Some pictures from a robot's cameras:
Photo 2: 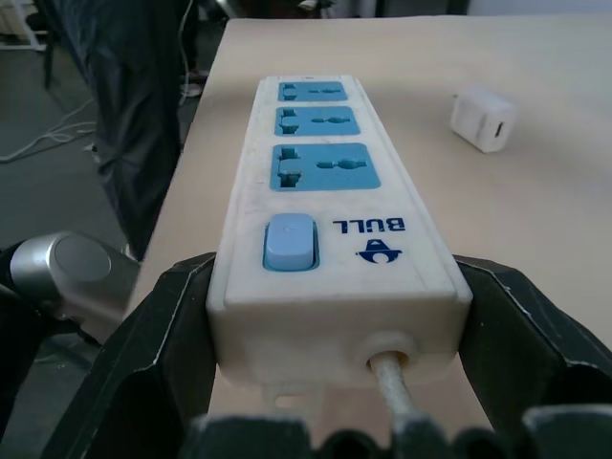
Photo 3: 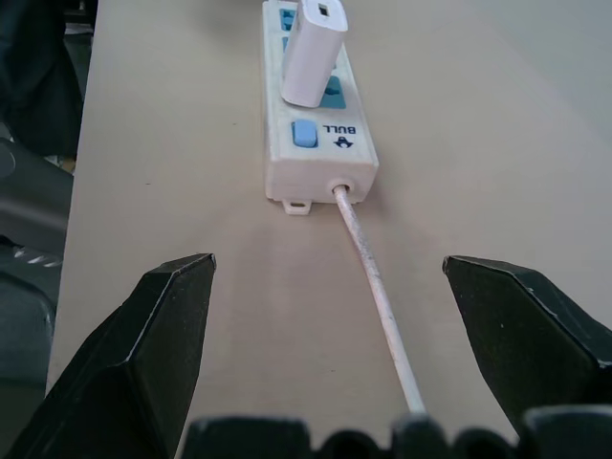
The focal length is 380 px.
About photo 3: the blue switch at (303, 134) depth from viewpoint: 0.19 m
